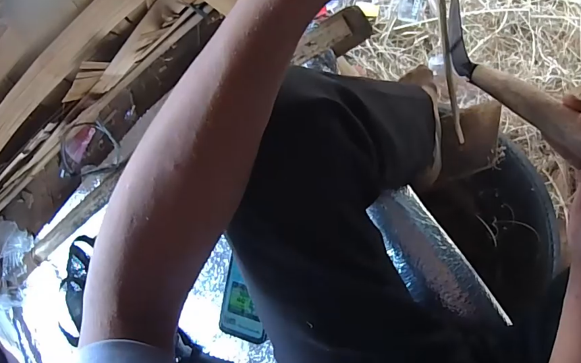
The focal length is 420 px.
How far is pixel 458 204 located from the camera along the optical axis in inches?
29.72

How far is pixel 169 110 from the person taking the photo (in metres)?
0.211

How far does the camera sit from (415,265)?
53.2 centimetres

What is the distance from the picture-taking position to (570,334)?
28.7 cm

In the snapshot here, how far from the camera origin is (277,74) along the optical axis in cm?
22.0

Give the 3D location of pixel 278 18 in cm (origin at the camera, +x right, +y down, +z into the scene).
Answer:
(-0.8, -7.9, 19.1)

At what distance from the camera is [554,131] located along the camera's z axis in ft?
0.910

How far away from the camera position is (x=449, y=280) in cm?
51.8

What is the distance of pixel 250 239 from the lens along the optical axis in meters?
0.277

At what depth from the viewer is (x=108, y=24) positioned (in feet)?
1.699
